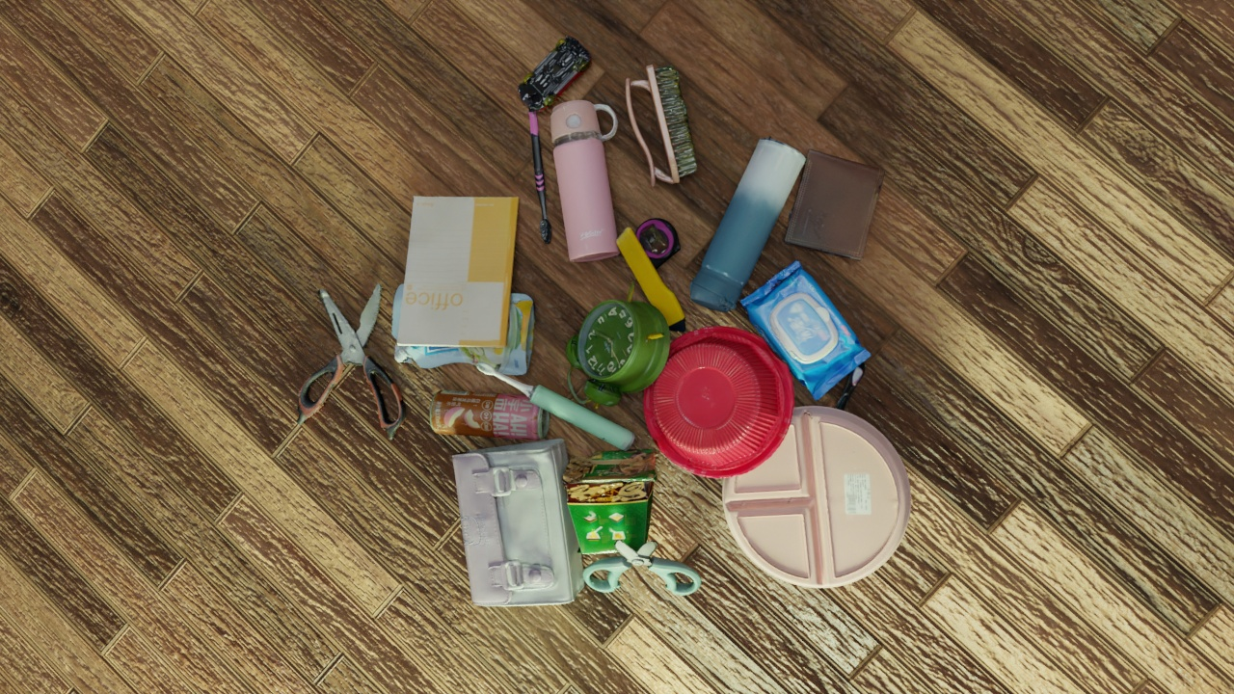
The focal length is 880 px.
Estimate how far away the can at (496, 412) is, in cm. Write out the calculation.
Edge pixels: (430, 411), (549, 419)
Actual size across the view ~ 15.4 cm
Size in pixels = sqrt((549 - 430)**2 + (419 - 411)**2) = 119 px
Depth = focal length * actual size / size in pixels = 880 * 15.4 / 119 = 113.9 cm
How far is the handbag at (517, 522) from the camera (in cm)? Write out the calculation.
Edge pixels: (509, 445), (529, 606)
Actual size across the view ~ 20.4 cm
Size in pixels = sqrt((529 - 509)**2 + (606 - 445)**2) = 162 px
Depth = focal length * actual size / size in pixels = 880 * 20.4 / 162 = 110.8 cm
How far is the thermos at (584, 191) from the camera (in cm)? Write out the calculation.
Edge pixels: (583, 100), (585, 261)
Actual size across the view ~ 20.7 cm
Size in pixels = sqrt((585 - 583)**2 + (261 - 100)**2) = 161 px
Depth = focal length * actual size / size in pixels = 880 * 20.7 / 161 = 113.1 cm
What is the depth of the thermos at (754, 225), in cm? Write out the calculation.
Edge pixels: (786, 144), (708, 308)
Actual size across the view ~ 22.7 cm
Size in pixels = sqrt((786 - 708)**2 + (308 - 144)**2) = 182 px
Depth = focal length * actual size / size in pixels = 880 * 22.7 / 182 = 109.8 cm
